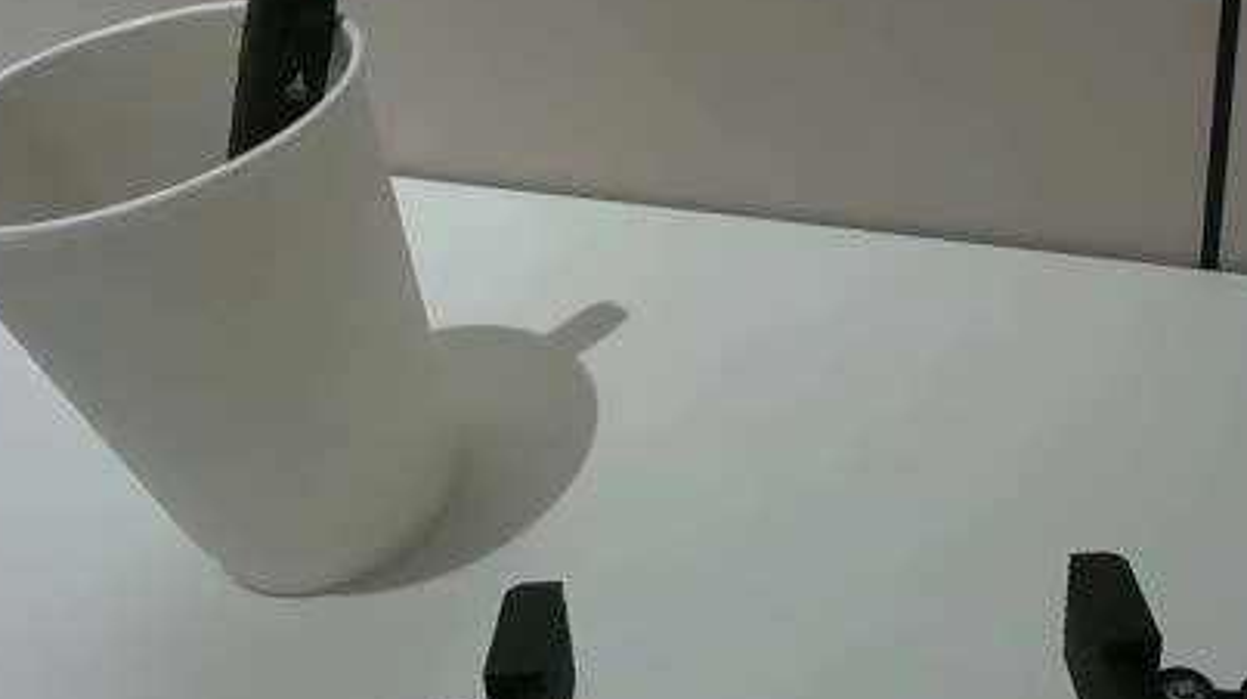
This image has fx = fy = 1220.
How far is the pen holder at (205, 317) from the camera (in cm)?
24.7
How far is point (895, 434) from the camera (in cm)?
30.7
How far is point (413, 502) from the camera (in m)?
0.30
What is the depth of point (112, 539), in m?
0.31
